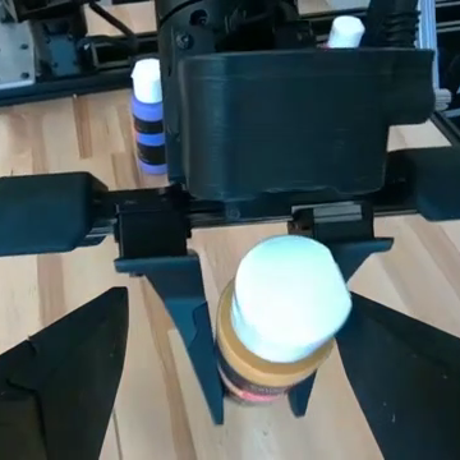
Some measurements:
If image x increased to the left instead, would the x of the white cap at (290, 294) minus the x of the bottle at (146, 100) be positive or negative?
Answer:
negative
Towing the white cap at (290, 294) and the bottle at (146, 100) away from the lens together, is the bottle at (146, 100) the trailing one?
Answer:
no
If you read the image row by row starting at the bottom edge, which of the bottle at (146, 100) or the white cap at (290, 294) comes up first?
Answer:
the white cap
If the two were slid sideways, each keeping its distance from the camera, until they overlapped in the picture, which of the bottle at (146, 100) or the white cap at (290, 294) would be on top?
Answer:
the white cap
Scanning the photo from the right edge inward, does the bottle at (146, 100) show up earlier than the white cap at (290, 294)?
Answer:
no
